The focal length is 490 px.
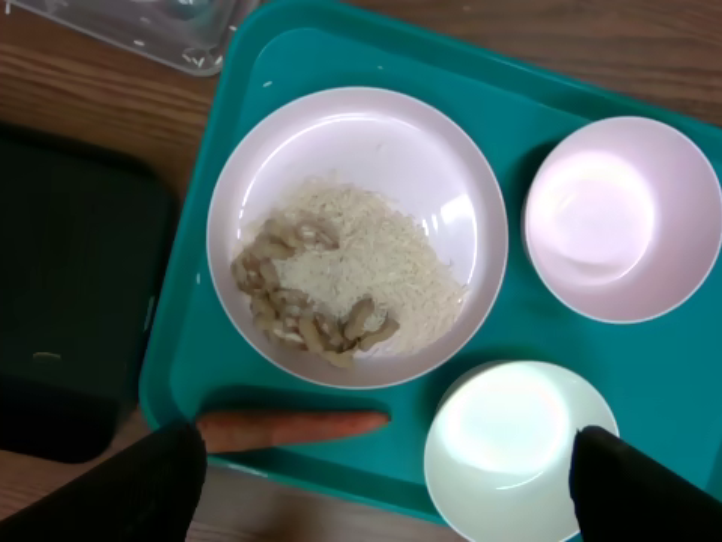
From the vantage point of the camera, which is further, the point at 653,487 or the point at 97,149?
the point at 97,149

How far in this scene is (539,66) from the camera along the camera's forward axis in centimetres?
31.6

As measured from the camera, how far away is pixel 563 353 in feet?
1.069

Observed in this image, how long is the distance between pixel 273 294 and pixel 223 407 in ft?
0.281

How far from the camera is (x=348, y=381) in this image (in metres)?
0.312

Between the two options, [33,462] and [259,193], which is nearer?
[259,193]

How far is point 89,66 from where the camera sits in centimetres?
31.9

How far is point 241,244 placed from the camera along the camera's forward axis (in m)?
0.313

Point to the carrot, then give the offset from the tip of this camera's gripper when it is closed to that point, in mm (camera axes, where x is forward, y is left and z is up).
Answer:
(289,429), offset (215, 49, -66)

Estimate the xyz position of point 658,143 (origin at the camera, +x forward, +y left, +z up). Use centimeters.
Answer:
(27.7, -17.6, 7.5)

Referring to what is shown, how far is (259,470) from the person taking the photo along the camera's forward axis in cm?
32.1

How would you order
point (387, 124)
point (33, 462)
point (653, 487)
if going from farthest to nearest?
point (33, 462) > point (387, 124) > point (653, 487)

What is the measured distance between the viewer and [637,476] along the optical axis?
2.76 inches

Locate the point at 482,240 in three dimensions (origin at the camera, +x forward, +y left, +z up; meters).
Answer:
(0.313, -0.079, 0.020)

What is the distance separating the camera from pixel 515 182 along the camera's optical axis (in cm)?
31.7

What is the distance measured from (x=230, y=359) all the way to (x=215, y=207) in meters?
0.100

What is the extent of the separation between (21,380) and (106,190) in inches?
5.40

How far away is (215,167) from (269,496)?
22.2cm
